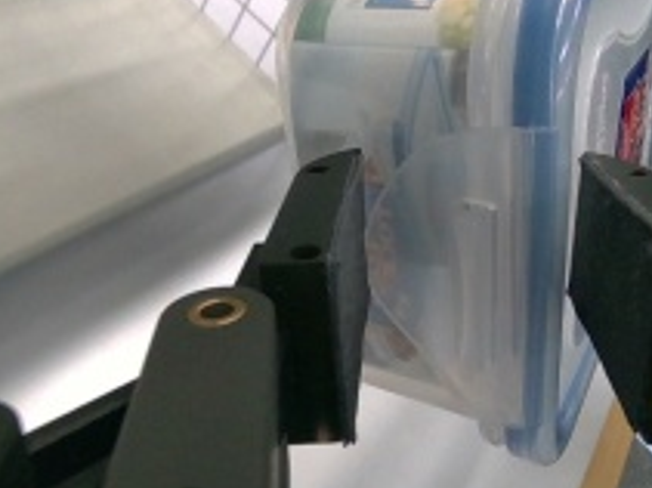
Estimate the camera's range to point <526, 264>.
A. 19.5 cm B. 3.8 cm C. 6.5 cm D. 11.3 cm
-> D.
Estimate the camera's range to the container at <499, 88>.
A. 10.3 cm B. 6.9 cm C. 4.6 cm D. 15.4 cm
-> A.
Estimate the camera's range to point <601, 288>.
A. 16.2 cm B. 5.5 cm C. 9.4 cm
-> C.
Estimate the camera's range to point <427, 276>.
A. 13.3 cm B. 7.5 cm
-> A.
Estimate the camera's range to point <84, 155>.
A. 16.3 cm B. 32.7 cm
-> B.
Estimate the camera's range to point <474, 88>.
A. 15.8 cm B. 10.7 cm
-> B.
